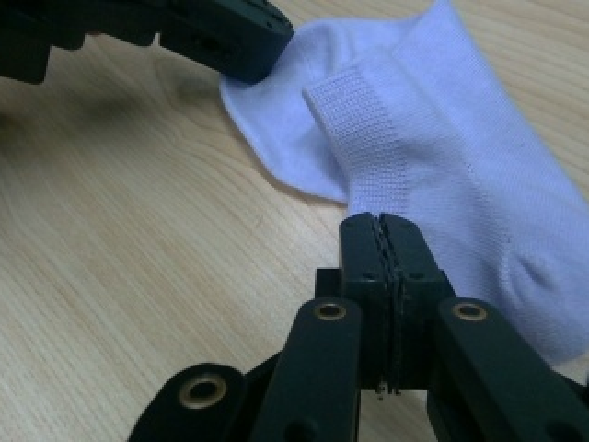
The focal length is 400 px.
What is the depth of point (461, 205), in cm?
11.1
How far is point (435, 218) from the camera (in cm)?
11.3
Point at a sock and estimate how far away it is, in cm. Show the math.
Pixel: (444, 161)
Edges: (358, 51), (578, 354)
Span in the image = √((578 − 358)² + (354 − 51)²) = 374 px
Real span ≈ 9.8 cm
Depth = focal length × real span ÷ span in the image = 400 × 9.8 ÷ 374 = 10.5 cm
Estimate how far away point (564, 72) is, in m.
0.144
